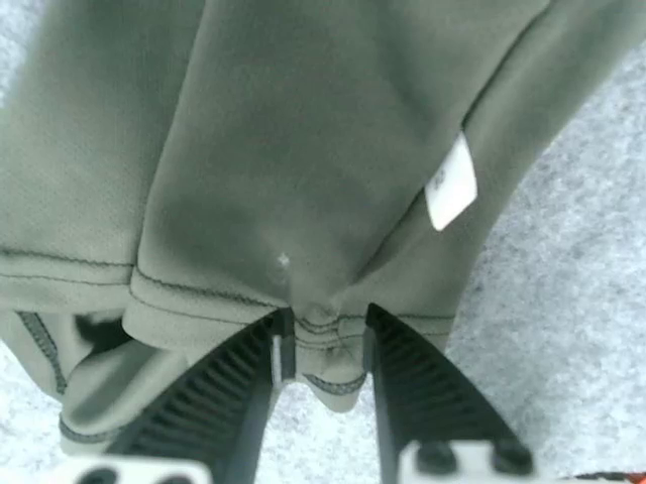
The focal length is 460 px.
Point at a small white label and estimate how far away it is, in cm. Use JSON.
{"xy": [450, 185], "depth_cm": 12.4}
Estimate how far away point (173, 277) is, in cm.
12.4
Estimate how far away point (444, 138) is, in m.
0.12
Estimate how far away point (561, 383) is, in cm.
18.1
